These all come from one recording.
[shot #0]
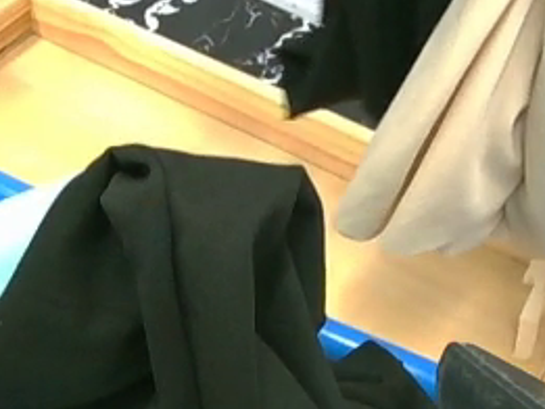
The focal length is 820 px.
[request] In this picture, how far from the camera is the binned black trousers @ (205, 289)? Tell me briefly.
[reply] Around 20.7 cm.
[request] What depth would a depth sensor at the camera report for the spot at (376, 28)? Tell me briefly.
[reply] It's about 34.4 cm away.
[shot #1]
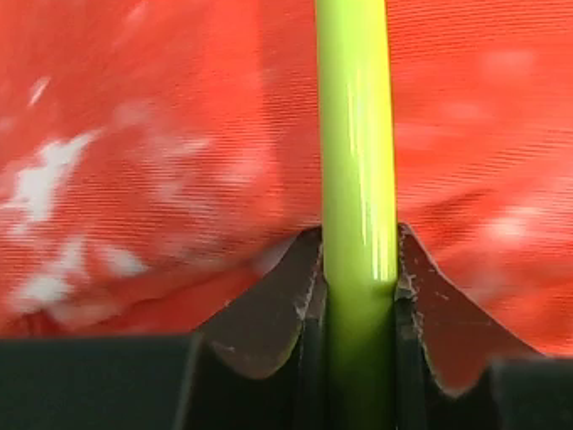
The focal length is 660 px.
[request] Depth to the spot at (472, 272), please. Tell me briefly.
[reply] 14.6 cm or so.
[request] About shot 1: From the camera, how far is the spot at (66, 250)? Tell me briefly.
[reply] I'd estimate 16.0 cm.
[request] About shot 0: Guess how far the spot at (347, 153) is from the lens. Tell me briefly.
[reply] Roughly 67.6 cm from the viewpoint.
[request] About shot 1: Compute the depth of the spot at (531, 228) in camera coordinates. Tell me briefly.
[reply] Roughly 14.5 cm.
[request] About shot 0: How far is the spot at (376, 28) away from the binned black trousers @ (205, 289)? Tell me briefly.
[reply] It comes to 17.6 cm.
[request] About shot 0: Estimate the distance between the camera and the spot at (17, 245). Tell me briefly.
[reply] The depth is 38.6 cm.
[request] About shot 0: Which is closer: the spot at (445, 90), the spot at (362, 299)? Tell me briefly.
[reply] The spot at (445, 90) is nearer.
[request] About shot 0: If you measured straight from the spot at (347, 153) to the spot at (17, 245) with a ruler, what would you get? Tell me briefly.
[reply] Around 34.8 cm, point to point.
